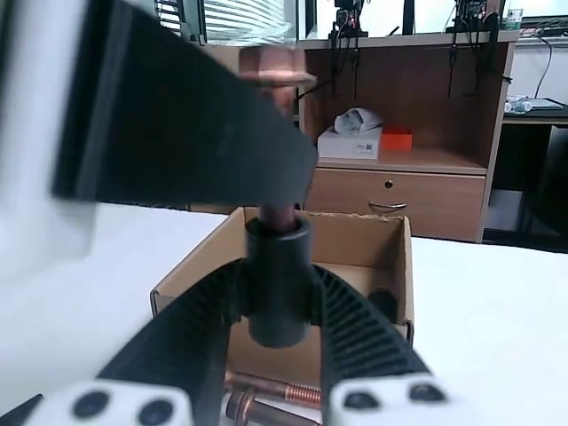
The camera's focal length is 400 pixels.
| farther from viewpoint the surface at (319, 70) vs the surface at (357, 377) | the surface at (319, 70) |
